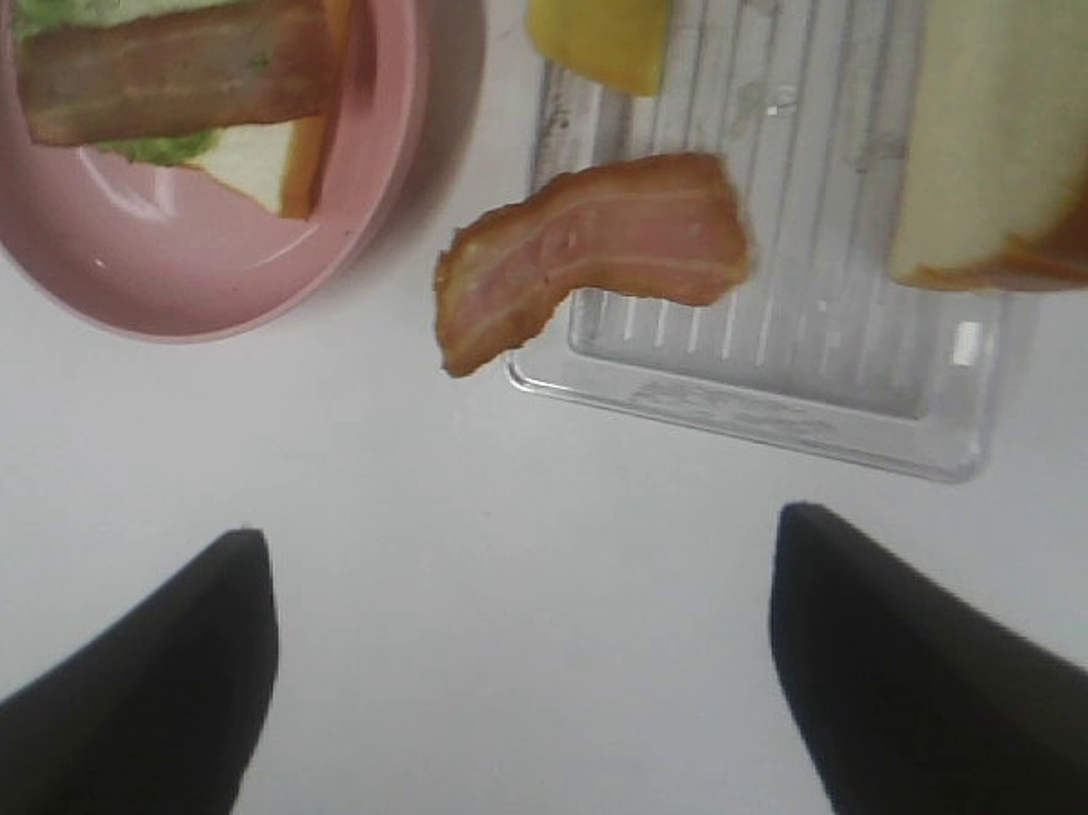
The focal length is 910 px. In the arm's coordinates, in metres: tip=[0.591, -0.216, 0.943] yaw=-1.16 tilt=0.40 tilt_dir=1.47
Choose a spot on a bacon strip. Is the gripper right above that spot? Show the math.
Bacon strip: pixel (641, 228)
Where the gripper would land: (696, 346)
Error right in the image ~ -0.017 m
Error up in the image ~ 0.039 m
Image right, in the arm's axes = (cos(yaw), sin(yaw)) = (cos(-1.16), sin(-1.16)) = (0.399, -0.917)
Image up, in the arm's axes = (-sin(yaw), cos(yaw)) = (0.917, 0.399)
Move = error right * image right + error up * image up = -0.017 * (0.399, -0.917) + 0.039 * (0.917, 0.399) = (0.029, 0.031) m
New position = tip + move = (0.591, -0.216) + (0.029, 0.031) = (0.620, -0.185) m
Length of the move = sqrt(0.029**2 + 0.031**2) = 0.042 m
Lined up (within 0.02 m)? 0.042 >= 0.02, so no
